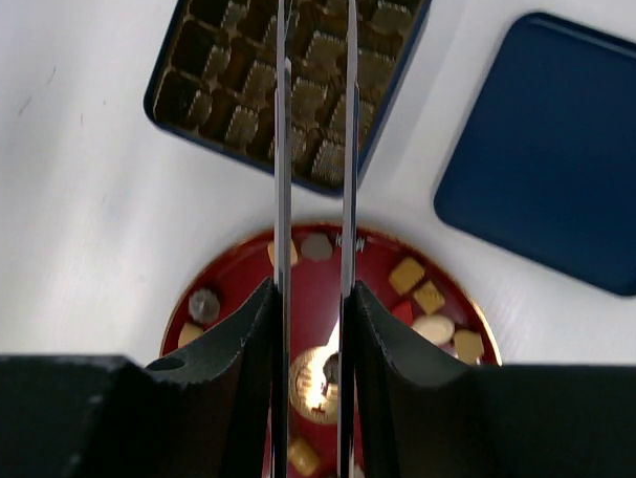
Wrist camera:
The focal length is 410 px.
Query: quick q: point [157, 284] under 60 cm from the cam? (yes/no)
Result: yes
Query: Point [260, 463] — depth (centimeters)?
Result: About 7.6 cm.
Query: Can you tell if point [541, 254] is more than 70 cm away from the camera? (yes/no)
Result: no
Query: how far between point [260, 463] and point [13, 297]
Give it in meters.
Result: Just about 0.462 m.
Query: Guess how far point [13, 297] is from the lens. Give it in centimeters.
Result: 42.3 cm.
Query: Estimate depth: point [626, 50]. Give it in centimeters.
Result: About 32.0 cm.
